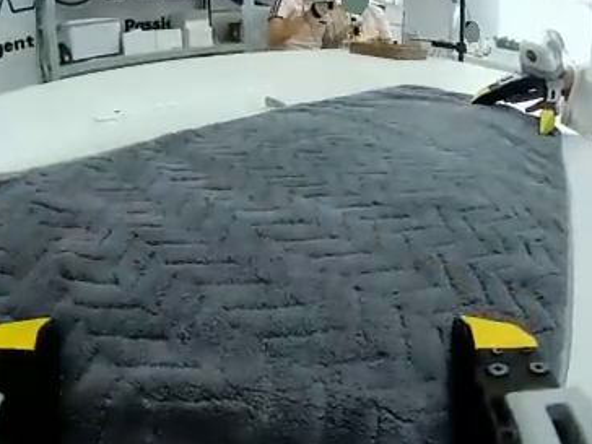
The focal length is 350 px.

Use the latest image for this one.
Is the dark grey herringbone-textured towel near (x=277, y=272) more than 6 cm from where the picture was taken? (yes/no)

Yes.

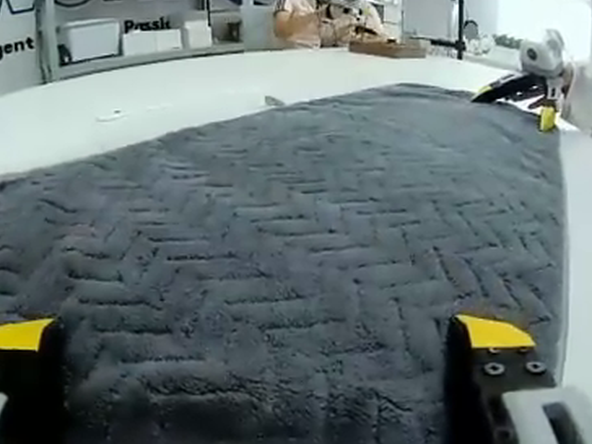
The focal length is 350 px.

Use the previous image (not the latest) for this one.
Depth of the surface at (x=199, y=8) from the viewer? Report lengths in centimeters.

254.1

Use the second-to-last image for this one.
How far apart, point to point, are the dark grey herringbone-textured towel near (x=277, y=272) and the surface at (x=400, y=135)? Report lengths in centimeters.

23.4

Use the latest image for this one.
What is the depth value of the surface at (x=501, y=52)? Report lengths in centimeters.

278.1

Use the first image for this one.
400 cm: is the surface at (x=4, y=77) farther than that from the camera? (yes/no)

No.

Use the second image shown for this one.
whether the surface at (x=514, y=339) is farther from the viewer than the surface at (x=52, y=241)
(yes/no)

No.

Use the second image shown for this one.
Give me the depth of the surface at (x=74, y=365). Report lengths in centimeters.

9.4

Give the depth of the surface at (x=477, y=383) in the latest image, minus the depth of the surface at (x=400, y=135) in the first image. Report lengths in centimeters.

-25.0

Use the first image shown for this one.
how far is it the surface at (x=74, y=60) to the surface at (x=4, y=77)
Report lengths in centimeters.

61.7

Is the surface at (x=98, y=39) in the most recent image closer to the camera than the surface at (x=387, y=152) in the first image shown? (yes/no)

No.

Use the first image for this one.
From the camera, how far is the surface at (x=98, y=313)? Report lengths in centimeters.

11.5

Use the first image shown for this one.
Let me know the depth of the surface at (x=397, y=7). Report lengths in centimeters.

406.7

